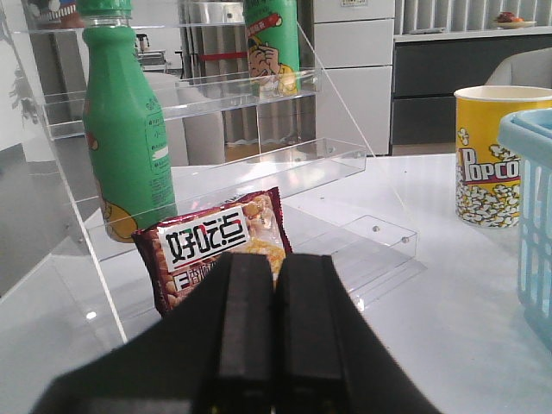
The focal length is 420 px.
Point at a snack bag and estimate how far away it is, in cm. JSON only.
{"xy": [181, 247], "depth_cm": 34.8}
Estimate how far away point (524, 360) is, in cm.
35.5
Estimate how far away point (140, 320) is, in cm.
43.6
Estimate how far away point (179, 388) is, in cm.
6.2
